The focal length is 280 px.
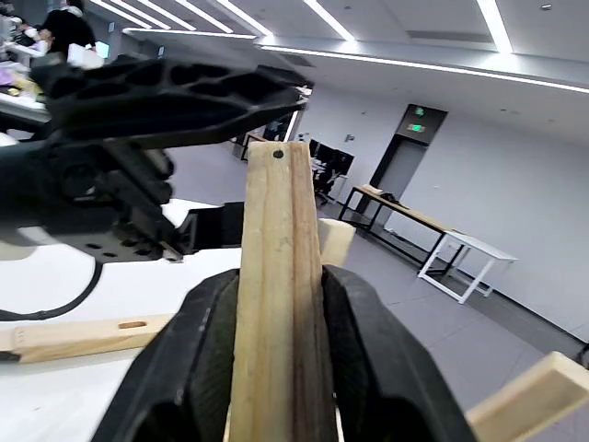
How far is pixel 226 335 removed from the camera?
78 millimetres

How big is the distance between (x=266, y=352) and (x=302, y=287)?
0.074 ft

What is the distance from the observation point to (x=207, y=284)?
0.084 meters

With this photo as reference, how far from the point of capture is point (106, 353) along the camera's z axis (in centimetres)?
30.0

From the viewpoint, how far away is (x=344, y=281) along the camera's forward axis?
81 millimetres

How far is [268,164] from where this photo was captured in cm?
11.3

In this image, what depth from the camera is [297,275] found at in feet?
0.307

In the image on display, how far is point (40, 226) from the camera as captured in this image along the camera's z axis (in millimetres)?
145

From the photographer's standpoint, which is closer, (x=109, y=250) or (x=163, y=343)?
(x=163, y=343)

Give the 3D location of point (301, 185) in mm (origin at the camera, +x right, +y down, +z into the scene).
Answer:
(4, -23, 112)

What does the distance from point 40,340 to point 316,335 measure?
0.316 metres

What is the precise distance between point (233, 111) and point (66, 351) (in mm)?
306

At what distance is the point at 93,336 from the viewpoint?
290 mm

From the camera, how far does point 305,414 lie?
76mm

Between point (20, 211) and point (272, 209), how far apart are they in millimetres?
130

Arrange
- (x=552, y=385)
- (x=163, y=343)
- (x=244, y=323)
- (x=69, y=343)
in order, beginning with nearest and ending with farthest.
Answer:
(x=163, y=343), (x=244, y=323), (x=552, y=385), (x=69, y=343)

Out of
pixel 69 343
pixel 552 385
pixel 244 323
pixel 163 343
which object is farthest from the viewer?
pixel 69 343

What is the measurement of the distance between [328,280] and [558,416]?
13.9 centimetres

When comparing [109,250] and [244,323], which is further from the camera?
[109,250]

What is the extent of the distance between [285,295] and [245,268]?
17 mm

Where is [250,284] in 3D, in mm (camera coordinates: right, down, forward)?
(-13, 14, 93)

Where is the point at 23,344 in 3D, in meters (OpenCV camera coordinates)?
(-0.248, 0.094, 0.256)

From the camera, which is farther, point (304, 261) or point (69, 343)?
point (69, 343)
